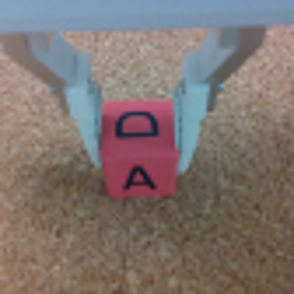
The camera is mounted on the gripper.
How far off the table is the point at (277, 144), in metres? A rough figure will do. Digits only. 0.00
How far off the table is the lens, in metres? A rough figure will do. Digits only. 0.17
